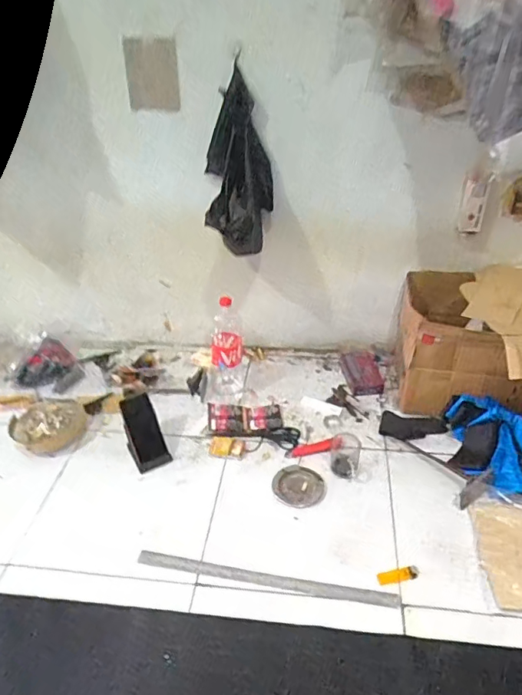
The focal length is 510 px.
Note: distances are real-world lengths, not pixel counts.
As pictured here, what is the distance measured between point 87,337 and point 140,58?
89.3 centimetres

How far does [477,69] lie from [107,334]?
4.215ft

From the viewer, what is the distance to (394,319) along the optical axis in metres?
1.562

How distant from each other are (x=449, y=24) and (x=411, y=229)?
61.8cm

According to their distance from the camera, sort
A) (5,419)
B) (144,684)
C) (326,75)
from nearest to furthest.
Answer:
1. (144,684)
2. (326,75)
3. (5,419)

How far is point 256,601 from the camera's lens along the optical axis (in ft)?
3.219

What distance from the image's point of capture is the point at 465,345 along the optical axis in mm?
1214

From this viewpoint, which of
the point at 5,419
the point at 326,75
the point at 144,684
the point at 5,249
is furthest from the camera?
the point at 5,249

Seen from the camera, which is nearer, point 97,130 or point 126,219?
point 97,130

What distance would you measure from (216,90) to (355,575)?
110.6 centimetres

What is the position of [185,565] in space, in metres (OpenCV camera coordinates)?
(-0.154, 0.444, 1.035)

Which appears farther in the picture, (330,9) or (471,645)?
(330,9)

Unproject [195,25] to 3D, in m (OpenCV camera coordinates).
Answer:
(-0.140, -0.685, 1.083)

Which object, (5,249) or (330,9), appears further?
(5,249)

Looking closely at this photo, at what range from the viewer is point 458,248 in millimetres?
1465

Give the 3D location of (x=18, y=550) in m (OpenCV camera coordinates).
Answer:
(-0.512, 0.428, 1.072)

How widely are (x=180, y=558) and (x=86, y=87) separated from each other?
3.545 ft

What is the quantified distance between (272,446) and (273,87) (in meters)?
0.885

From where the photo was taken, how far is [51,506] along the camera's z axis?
3.789 feet

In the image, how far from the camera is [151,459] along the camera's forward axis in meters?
1.232

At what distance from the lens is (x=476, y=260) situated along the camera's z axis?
4.866 feet

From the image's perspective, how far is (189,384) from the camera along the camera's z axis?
148.8cm

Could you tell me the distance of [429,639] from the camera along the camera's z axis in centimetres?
91.9
